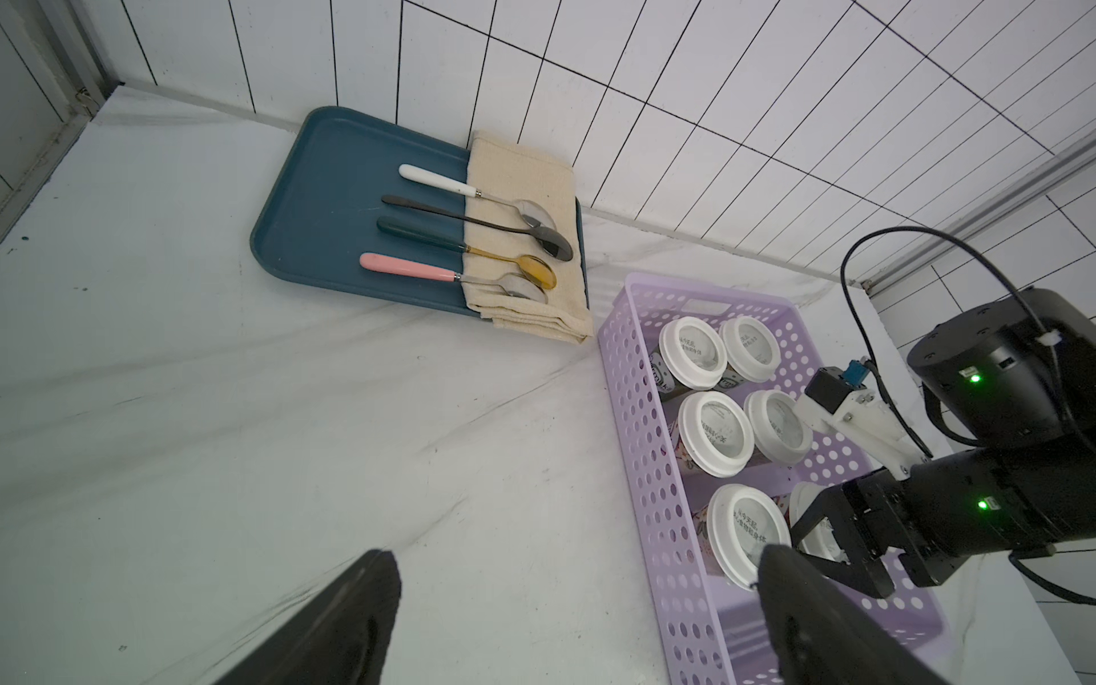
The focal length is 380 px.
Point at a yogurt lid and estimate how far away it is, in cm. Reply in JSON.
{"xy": [748, 338], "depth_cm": 41.8}
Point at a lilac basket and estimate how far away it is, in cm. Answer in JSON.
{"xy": [709, 615], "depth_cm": 25.6}
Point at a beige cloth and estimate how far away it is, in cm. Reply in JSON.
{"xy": [511, 172], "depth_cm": 46.5}
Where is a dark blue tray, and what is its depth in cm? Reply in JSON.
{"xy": [314, 232], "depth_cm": 35.2}
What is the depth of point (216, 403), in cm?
26.5
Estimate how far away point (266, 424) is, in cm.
27.1
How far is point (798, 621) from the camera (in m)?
0.076
